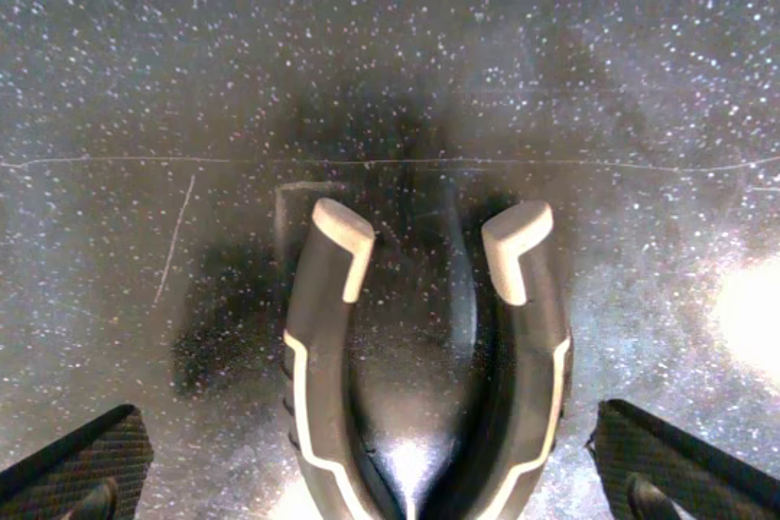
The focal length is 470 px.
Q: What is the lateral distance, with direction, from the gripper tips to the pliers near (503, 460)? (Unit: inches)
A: Should be 1.2 inches right.
